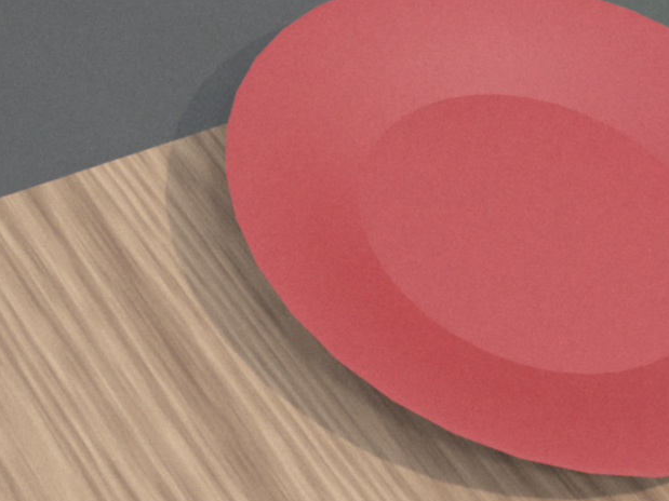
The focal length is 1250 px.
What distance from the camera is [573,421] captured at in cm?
37.3

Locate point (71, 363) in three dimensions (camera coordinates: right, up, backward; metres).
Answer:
(-0.077, -0.033, -0.369)

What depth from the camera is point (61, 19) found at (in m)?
0.468

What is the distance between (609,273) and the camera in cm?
42.9

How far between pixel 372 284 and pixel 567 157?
10.8 cm

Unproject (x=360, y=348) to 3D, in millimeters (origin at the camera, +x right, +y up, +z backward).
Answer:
(8, -29, -369)

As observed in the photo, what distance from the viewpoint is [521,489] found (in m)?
0.370

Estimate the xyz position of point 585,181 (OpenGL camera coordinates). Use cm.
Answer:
(9.1, 2.5, -45.7)

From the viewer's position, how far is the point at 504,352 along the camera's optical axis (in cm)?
39.8

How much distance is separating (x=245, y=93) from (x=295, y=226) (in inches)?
2.16

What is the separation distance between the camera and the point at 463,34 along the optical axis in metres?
0.486

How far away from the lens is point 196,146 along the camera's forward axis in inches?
17.22

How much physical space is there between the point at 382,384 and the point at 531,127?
15.4cm

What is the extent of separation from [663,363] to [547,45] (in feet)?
0.481

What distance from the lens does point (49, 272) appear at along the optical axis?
389mm

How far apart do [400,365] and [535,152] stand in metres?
0.128

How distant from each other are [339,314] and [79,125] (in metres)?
0.123

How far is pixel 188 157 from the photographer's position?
43.3 cm
